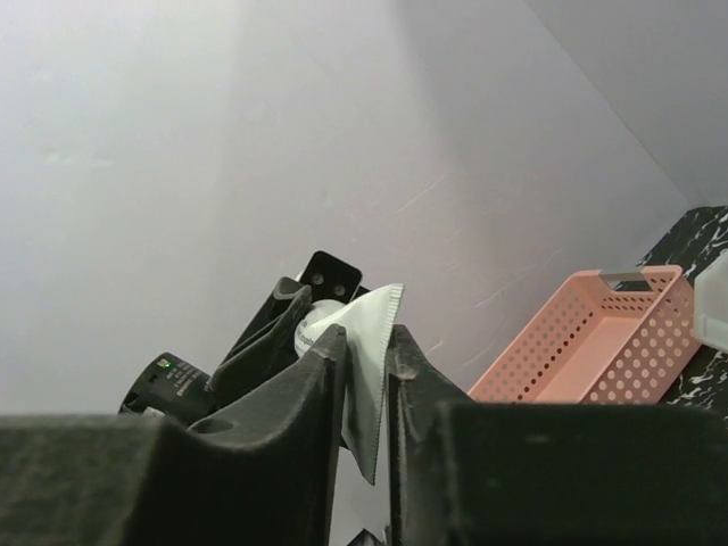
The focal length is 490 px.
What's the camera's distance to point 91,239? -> About 69.1 cm
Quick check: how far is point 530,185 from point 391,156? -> About 21.9 cm
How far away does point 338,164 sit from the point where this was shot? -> About 71.8 cm
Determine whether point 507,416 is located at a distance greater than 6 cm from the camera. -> No
